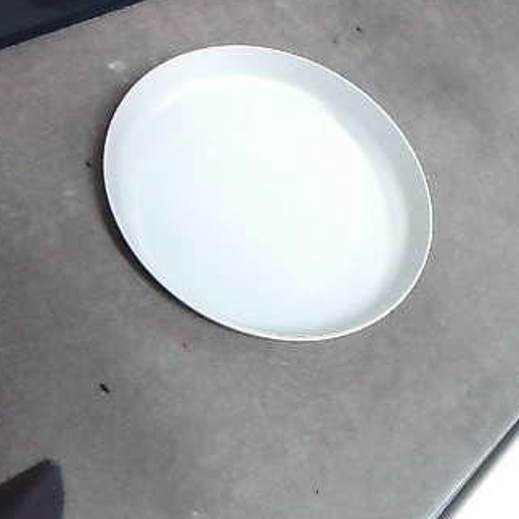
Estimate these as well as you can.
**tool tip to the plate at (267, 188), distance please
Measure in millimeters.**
Distance from the fingertips to the plate: 311 mm.

